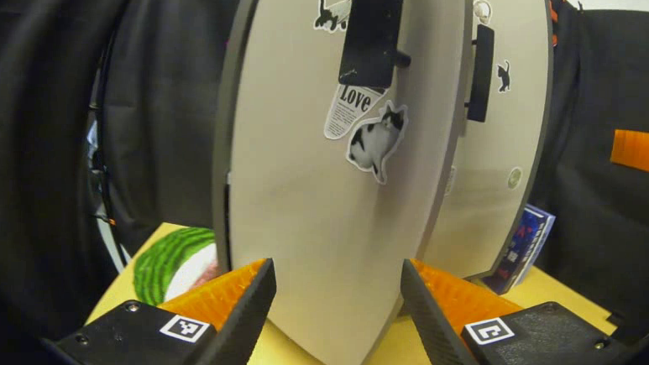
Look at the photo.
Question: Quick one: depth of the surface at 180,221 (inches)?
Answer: 26.1

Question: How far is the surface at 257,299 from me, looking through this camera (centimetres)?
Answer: 11.4

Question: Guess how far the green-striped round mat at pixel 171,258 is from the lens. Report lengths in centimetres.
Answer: 39.6

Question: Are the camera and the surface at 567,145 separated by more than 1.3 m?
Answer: No.

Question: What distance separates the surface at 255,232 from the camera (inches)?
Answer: 11.2

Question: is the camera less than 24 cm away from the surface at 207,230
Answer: No.

